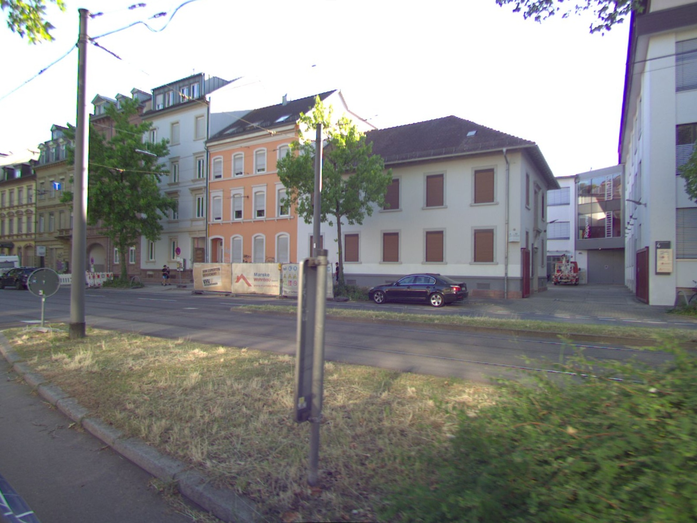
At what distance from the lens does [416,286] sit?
65.9ft

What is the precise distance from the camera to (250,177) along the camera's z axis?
33225 mm

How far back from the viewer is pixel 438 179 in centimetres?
2570

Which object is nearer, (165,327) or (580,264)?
(165,327)

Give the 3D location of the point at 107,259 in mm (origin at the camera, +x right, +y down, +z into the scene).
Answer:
(-24011, -247, 42504)

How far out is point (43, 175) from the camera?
163ft

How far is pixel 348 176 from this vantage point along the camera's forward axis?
94.3 ft

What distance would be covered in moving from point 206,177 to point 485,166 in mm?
22422

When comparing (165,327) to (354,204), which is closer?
(165,327)

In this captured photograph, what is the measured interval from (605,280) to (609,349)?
44.0 m

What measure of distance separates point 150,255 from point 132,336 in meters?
32.6

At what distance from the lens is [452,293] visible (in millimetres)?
19512

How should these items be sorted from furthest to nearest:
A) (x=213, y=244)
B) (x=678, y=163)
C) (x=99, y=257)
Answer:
(x=99, y=257), (x=213, y=244), (x=678, y=163)

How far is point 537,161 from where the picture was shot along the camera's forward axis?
25.7 metres

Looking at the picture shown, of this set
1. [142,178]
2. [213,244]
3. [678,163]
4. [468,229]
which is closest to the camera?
[678,163]

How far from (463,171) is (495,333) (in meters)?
15.8

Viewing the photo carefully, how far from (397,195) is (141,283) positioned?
86.6ft

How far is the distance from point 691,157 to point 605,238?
1092 inches

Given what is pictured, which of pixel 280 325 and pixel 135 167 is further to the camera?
pixel 135 167

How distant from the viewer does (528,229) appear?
25.5 meters

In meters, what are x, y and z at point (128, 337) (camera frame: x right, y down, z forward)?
(-4.72, 1.57, 9.16)

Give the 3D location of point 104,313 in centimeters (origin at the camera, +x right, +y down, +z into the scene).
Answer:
(-901, 186, 1572)

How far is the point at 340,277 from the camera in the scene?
90.6 ft
